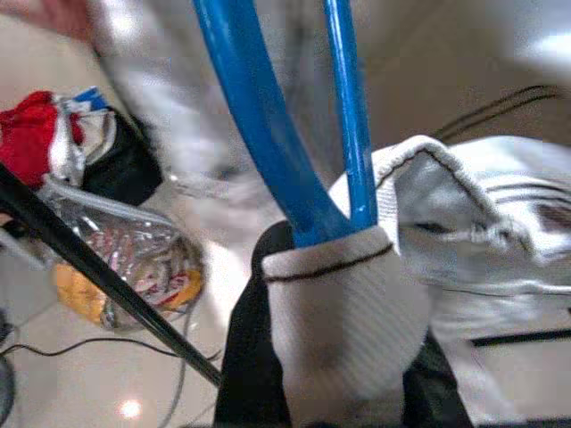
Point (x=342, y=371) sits 6.3 cm from the camera.
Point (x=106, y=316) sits 89.0 cm from the camera.
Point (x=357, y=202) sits 7.0 cm from the camera.
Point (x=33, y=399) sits 89.1 cm from the camera.
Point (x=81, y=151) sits 114.1 cm from the camera.
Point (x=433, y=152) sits 8.5 cm from the camera.
